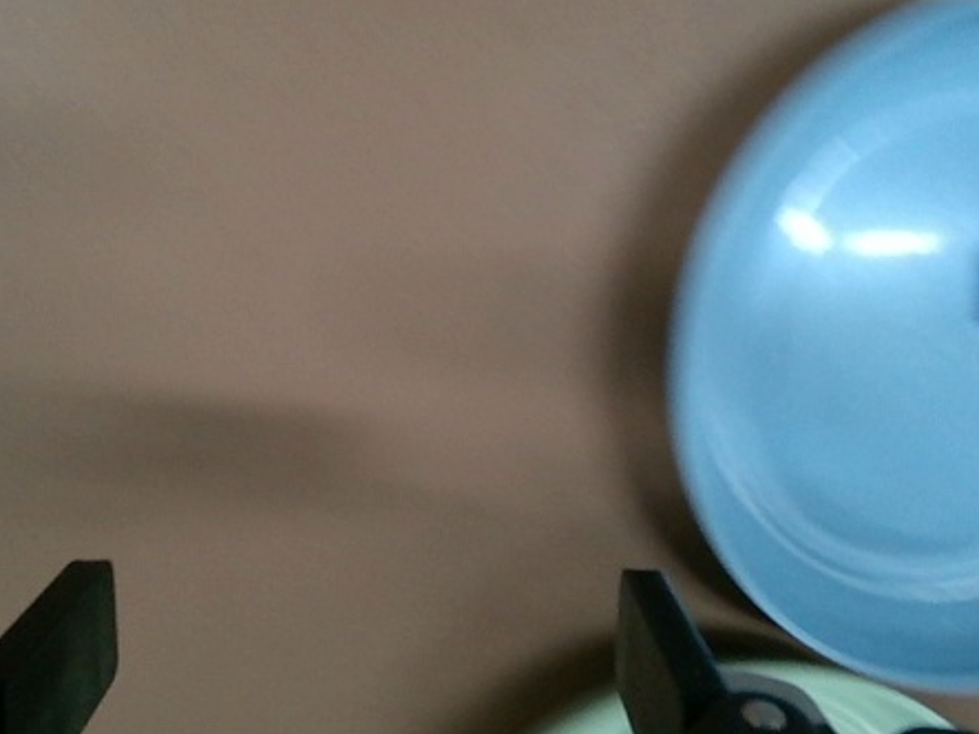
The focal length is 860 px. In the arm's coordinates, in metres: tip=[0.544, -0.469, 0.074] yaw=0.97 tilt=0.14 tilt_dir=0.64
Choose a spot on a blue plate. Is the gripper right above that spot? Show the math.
Blue plate: pixel (898, 332)
Spot straight below the gripper: (349, 473)
Offset right in the picture ≈ 0.162 m
Offset up in the picture ≈ 0.034 m
Picture right, in the arm's axes = (cos(yaw), sin(yaw)) = (cos(0.97), sin(0.97)) = (0.565, 0.825)
Picture up, in the arm's axes = (-sin(yaw), cos(yaw)) = (-0.825, 0.565)
Move = offset right × picture right + offset up × picture up = 0.162 × (0.565, 0.825) + 0.034 × (-0.825, 0.565) = (0.063, 0.153) m
Target = tip + move = (0.544, -0.469) + (0.063, 0.153) = (0.607, -0.316) m
Distance to move = √(0.063² + 0.153²) = 0.165 m
Lined up (within 0.02 m)? 0.165 ≥ 0.02, so no
